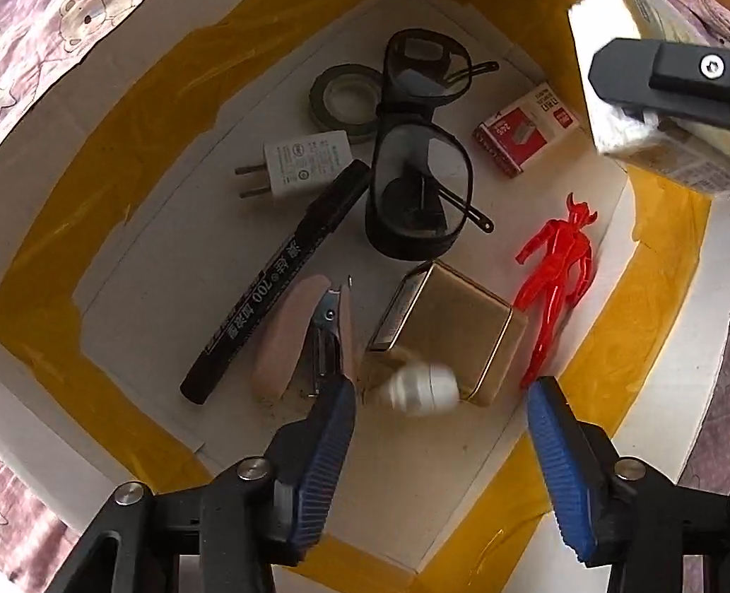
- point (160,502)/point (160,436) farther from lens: point (160,436)
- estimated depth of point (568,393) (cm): 19.1
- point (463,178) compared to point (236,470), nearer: point (236,470)
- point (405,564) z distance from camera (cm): 19.5
